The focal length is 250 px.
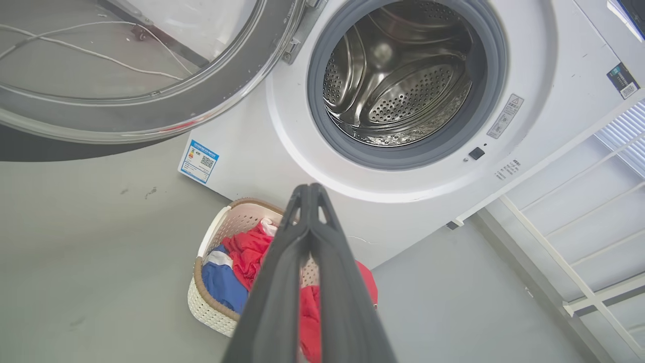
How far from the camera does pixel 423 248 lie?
1.097 m

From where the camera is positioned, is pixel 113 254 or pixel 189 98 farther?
pixel 113 254

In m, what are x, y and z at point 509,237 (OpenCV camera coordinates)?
(1.260, 0.420, 1.605)

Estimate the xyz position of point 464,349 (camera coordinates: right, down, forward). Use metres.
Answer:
(0.492, 0.598, 0.813)

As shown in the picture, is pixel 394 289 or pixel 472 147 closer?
pixel 472 147

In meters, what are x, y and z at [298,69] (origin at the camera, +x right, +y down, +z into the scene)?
(-0.041, -0.194, 0.451)

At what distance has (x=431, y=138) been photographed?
0.518 m

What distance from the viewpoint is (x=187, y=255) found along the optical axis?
0.525m

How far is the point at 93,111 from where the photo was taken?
0.781ft

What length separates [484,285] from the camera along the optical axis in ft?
3.892

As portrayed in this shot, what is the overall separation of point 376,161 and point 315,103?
0.182 m

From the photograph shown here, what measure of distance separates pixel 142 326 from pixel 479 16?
74.8 cm

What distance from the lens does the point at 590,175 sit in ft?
4.194

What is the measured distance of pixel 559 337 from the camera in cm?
126.8

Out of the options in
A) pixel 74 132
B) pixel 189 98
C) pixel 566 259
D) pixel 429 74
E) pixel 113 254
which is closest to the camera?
pixel 74 132

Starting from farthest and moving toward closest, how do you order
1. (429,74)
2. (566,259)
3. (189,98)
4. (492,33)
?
(566,259)
(429,74)
(492,33)
(189,98)

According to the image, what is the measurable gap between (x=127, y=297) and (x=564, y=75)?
2.718ft

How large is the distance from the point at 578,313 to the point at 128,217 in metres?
2.133

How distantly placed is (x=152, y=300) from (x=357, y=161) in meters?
0.479

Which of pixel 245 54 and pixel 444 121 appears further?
pixel 444 121

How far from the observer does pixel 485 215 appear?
5.549 feet

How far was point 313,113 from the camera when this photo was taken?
0.497m

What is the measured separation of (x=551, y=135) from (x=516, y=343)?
3.491 feet
